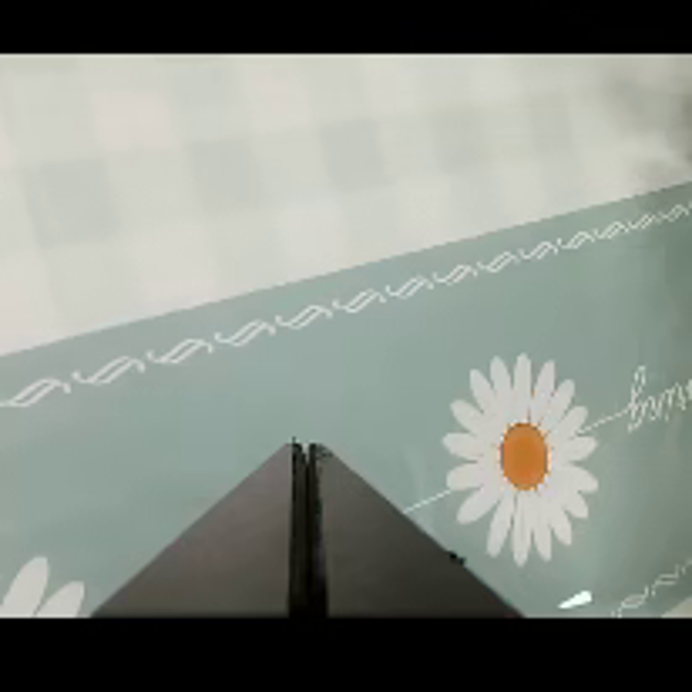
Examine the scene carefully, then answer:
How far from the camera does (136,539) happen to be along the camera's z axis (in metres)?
0.347

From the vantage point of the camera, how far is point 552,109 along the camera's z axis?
516 millimetres

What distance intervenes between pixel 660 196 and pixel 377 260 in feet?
0.807

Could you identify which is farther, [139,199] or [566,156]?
[566,156]

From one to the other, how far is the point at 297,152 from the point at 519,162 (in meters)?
0.155

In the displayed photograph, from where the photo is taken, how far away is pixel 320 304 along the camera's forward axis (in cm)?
41.1

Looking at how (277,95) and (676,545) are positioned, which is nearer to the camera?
(277,95)

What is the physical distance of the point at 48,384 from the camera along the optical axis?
0.336 m

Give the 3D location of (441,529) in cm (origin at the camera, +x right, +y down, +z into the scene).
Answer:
(5.1, 9.8, 43.5)

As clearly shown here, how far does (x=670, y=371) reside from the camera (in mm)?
551

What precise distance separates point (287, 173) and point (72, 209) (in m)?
0.111

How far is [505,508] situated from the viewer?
0.460 m

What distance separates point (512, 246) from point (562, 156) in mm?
78

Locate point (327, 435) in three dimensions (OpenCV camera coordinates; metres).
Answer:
(-0.009, 0.045, 0.404)

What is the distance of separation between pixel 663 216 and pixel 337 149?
0.263 m

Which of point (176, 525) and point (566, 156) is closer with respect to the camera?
point (176, 525)

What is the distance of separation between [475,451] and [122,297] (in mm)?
213

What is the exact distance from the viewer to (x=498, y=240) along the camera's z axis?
481 millimetres

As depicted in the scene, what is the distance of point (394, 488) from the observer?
1.385 feet

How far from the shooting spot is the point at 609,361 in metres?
0.520

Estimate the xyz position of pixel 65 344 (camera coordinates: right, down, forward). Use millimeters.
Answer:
(-120, -1, 341)
